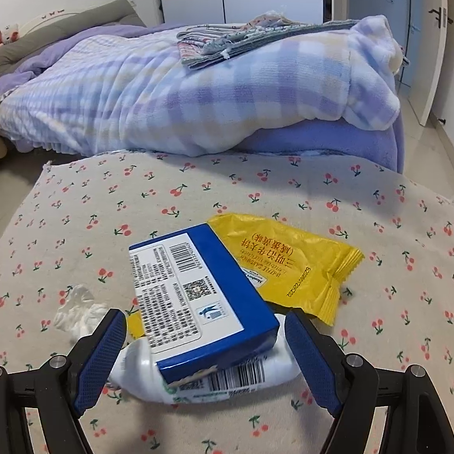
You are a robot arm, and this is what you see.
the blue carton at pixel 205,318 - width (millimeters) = 56
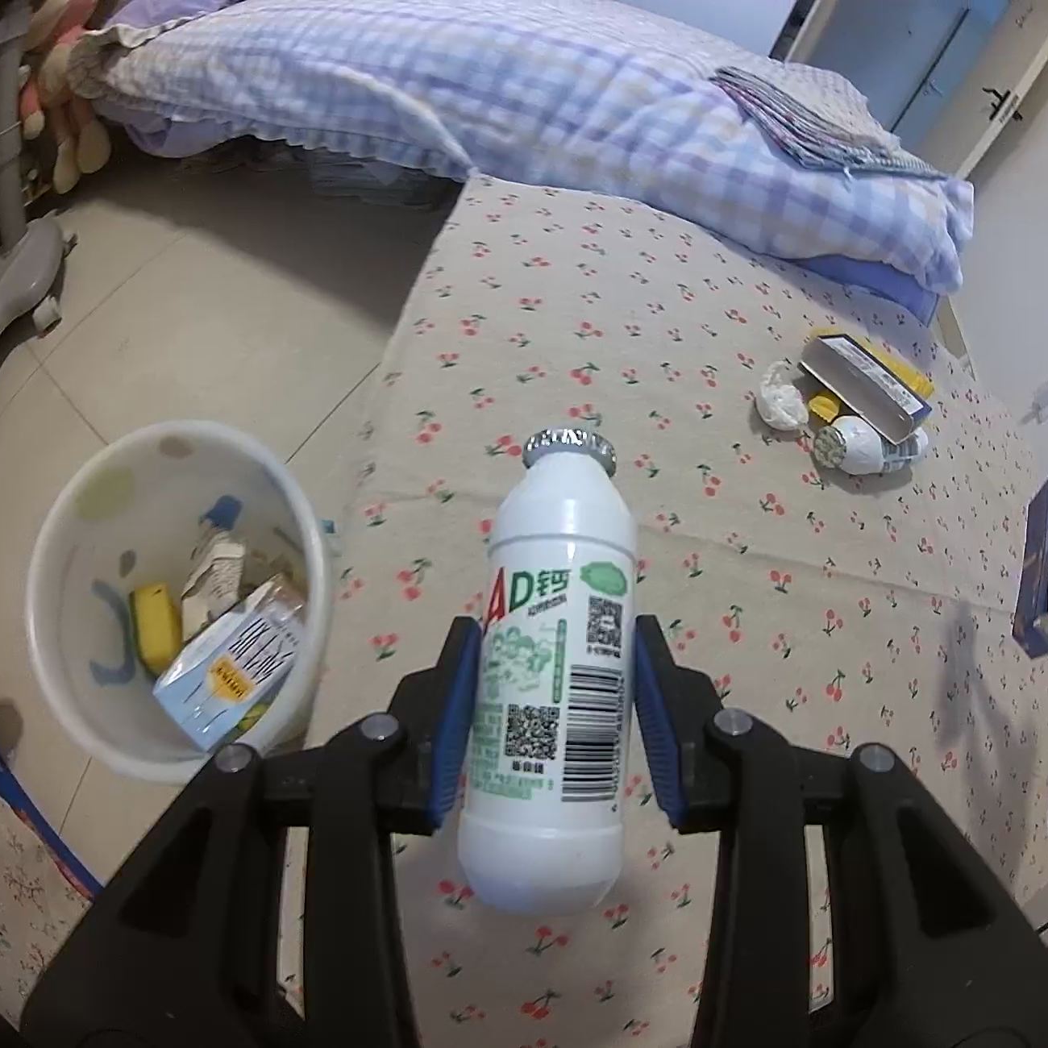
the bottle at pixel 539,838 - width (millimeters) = 32
